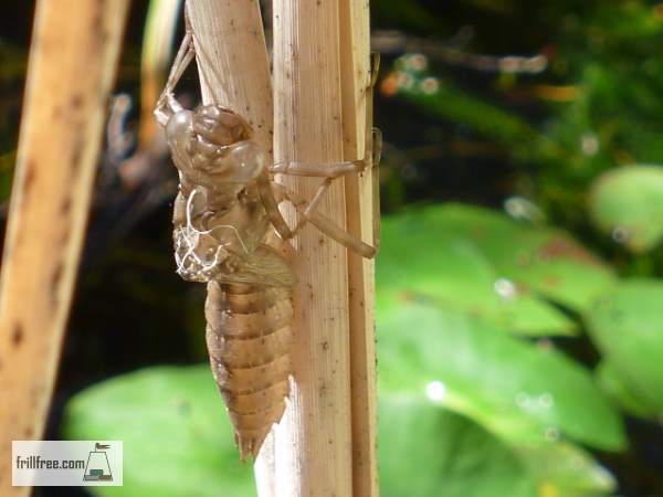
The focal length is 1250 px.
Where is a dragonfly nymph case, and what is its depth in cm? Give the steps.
Position in the image: (241, 251)
Edges: (188, 32), (254, 456)
Apparent size = sqrt((254 - 188)^2 + (456 - 32)^2) = 429 px
Real size ≈ 5.2 cm
Distance from the camera = focal length * real size / apparent size = 1250 * 5.2 / 429 = 15.2 cm
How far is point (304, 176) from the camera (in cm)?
13.9
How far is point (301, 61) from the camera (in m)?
0.134
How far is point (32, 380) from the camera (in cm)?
14.9
